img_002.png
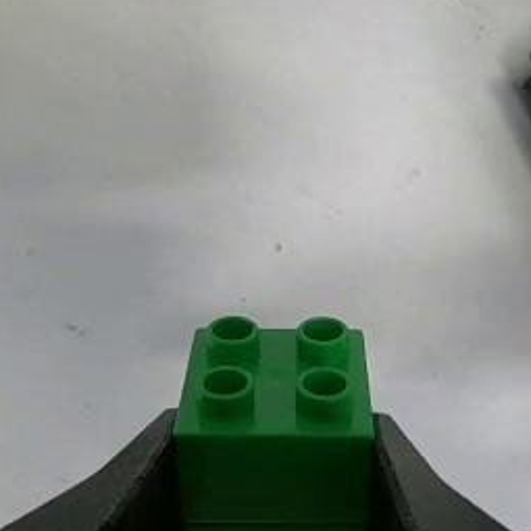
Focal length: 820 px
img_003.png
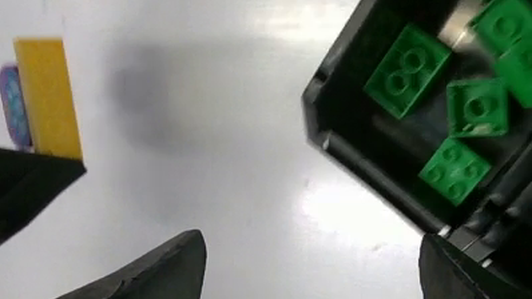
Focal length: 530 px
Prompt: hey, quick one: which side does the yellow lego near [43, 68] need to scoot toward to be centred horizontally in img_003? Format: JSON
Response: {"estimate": "right"}

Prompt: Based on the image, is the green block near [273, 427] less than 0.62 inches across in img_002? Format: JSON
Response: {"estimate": false}

